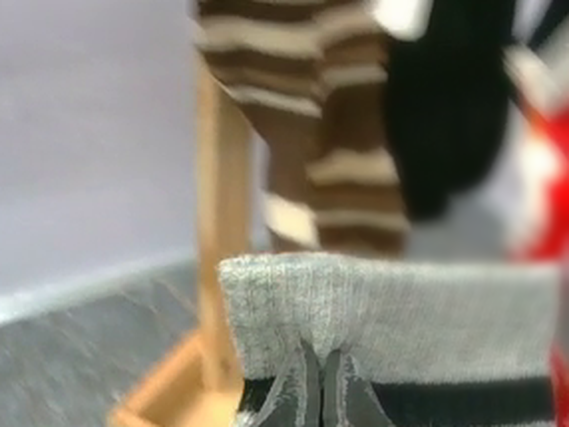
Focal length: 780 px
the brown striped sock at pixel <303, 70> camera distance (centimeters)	46
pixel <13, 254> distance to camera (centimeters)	78
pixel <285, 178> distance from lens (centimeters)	49
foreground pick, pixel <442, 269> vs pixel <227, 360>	pixel <442, 269>
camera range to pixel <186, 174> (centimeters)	82
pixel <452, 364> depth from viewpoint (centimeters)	16
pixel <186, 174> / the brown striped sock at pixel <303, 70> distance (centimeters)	38
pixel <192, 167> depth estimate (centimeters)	82
